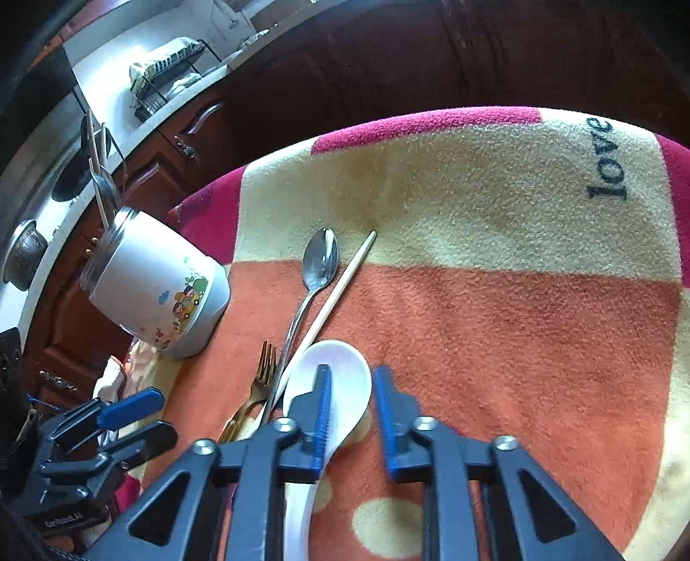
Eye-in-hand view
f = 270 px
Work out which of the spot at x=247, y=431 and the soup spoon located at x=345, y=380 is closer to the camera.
Between the spot at x=247, y=431 and the soup spoon located at x=345, y=380, the one that comes first in depth is the soup spoon located at x=345, y=380.

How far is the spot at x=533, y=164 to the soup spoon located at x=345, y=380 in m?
As the crow flies, the spot at x=533, y=164 to the soup spoon located at x=345, y=380 is 0.145 m.

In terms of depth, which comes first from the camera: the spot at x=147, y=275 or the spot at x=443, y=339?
In the comparison between the spot at x=147, y=275 and the spot at x=443, y=339, the closer to the camera is the spot at x=443, y=339.

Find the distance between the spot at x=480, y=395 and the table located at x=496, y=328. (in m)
The spot at x=480, y=395 and the table located at x=496, y=328 are 0.031 m apart.

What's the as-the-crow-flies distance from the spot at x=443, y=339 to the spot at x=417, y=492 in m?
The segment joining the spot at x=443, y=339 and the spot at x=417, y=492 has a length of 0.072 m.

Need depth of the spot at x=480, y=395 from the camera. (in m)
The depth at the spot at x=480, y=395 is 0.100 m.

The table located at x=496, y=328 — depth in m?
The estimated depth of the table located at x=496, y=328 from the camera is 0.108 m.

